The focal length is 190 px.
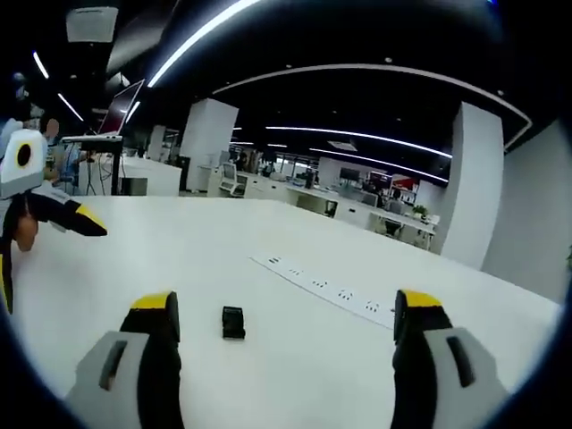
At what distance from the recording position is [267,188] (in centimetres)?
297.0

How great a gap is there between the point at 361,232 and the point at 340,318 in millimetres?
549

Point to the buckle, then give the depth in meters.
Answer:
(233, 322), 0.151 meters

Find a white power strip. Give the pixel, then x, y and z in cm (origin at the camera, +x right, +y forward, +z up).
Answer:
(327, 287), at (6.3, 26.3, -11.1)

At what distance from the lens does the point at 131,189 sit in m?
1.445

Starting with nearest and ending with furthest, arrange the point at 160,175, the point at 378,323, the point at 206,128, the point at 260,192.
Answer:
the point at 378,323 < the point at 160,175 < the point at 260,192 < the point at 206,128

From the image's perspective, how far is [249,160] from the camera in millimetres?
4579

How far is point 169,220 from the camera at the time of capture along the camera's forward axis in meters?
0.374

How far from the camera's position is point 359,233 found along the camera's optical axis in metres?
0.671

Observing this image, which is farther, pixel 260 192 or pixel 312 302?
pixel 260 192

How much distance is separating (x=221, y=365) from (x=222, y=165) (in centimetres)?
380.2

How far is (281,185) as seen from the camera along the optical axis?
2856 millimetres

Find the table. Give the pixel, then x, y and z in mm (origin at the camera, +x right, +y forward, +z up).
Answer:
(214, 240), at (-135, 340, -53)

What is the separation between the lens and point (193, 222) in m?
0.401

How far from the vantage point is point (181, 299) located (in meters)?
0.165

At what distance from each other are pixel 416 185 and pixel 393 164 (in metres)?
0.928

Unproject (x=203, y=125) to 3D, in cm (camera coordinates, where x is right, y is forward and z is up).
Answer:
(-207.5, 406.4, 221.4)

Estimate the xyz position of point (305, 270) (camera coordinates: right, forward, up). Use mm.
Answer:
(33, 307, -97)

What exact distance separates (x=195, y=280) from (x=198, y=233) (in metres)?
0.163

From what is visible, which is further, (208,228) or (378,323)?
(208,228)
